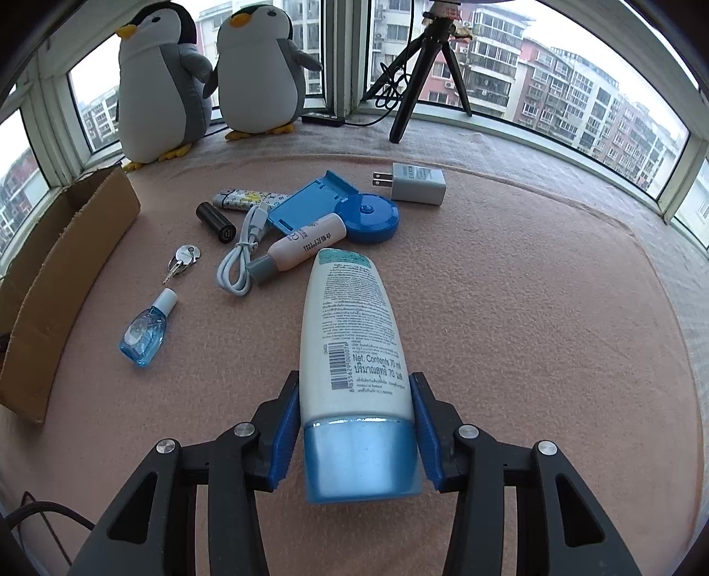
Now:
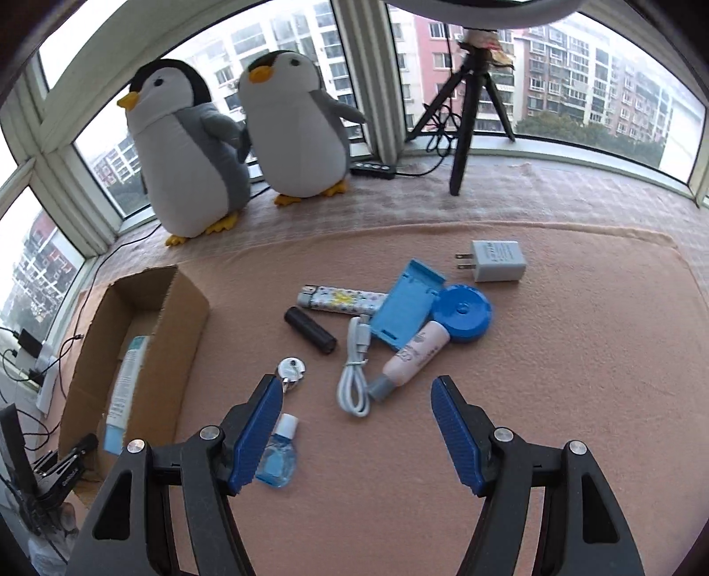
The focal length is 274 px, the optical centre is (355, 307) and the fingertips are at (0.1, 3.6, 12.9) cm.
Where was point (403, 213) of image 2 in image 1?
[337, 147]
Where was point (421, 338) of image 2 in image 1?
[314, 223]
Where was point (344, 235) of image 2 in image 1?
[274, 159]
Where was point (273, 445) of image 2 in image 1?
[146, 317]
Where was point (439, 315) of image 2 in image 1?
[341, 213]
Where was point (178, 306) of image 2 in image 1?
[108, 197]
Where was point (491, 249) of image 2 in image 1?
[411, 170]
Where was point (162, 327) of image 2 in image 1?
[86, 213]
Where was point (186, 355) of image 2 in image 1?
[105, 245]
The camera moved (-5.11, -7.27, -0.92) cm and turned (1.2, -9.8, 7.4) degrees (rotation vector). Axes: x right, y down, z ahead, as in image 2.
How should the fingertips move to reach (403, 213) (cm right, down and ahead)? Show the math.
Same point in image 1: (337, 147)
Lens distortion: too large to triangulate
Estimated depth ≈ 29.8 cm
Right of the camera ≈ 5.5 cm
Down from the camera ≈ -10.8 cm
From the fingertips = (right, down, depth) − fingertips = (5.5, -10.8, 29.8) − (0.1, 3.6, 12.9) = (5.4, -14.4, 16.9) cm
Would the fingertips close on that exact spot? no
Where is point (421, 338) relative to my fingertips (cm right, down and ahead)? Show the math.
Same point in image 1: (314, 223)
Lens distortion: small
Corrected for the turn = (314, 223) rotated by (-1.2, 9.8, -7.4) degrees = (351, 233)
Shift in y = 233 − 338 = -105 px
Pixels from centre = 233 − 307 = -74 px
Depth = (focal length × move down − pixels from centre × move ahead) / shift = (274 × (-7.27) − (-74) × (-0.92)) / (-105) = (-1991.98 − 68.08) / (-105) = -2060.06 / (-105) = 19.6 cm
Right of the camera = (x − centre x) × depth / focal length = (421 − 355) × 19.6 / 274 = 4.7 cm
Down from the camera = (y − centre y) × depth / focal length = (338 − 307) × 19.6 / 274 = 2.2 cm
From the fingertips = (right, down, depth) − fingertips = (4.7, 2.2, 19.6) − (0.1, 3.6, 12.9) = (4.6, -1.4, 6.7) cm
Would the fingertips close on that exact spot? no
